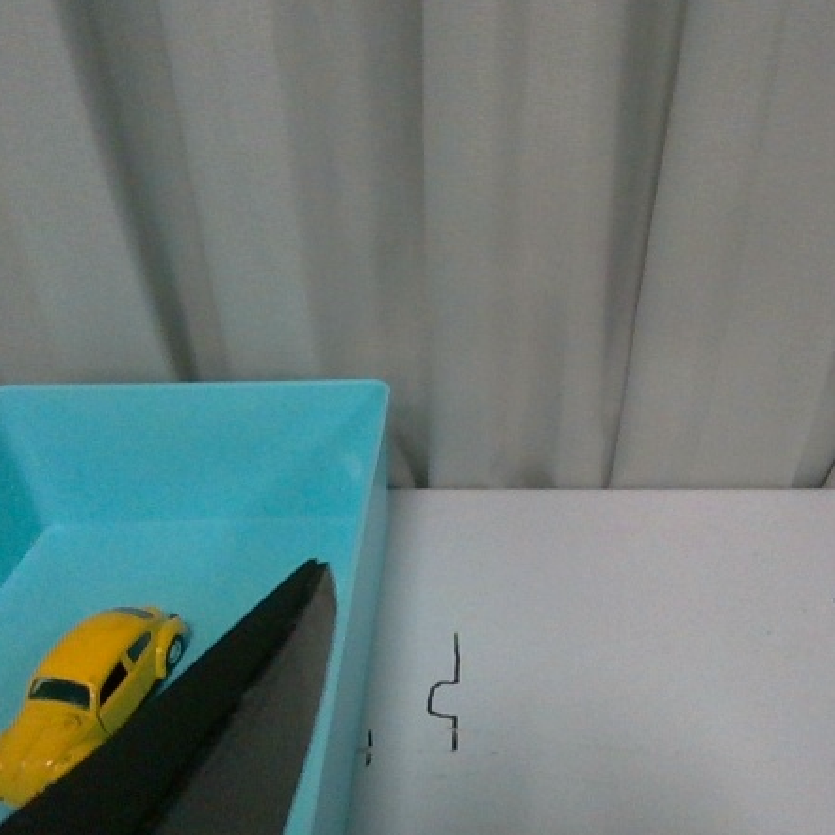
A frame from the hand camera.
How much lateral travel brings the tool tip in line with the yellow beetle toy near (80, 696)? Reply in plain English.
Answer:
Relative to the jaws, the side-to-side position of the yellow beetle toy near (80, 696) is 0.196 m left.
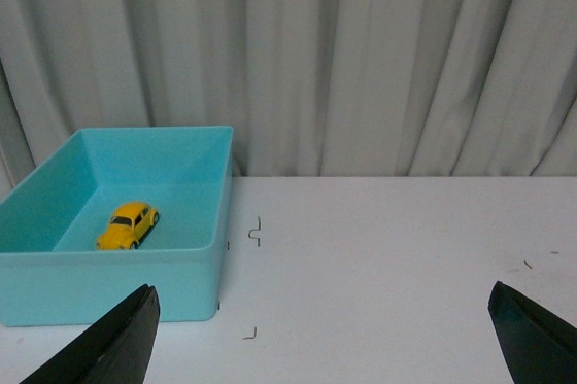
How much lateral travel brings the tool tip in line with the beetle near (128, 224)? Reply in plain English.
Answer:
Relative to the jaws, the side-to-side position of the beetle near (128, 224) is 0.191 m left.
